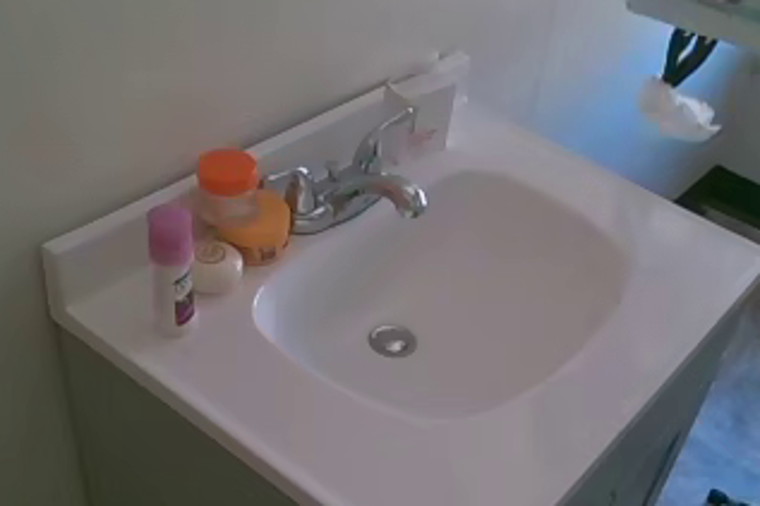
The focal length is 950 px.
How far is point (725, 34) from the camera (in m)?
1.108
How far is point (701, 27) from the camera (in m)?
1.107
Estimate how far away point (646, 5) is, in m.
1.099
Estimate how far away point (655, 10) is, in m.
1.102
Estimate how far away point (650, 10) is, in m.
1.103
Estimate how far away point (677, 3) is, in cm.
108.9
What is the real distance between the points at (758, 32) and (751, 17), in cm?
2.2
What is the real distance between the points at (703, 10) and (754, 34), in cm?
6.7
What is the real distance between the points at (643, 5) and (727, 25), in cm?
9.9
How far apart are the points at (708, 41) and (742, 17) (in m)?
0.051
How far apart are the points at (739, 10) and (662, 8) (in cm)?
8.5
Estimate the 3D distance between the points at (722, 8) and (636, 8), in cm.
9.6
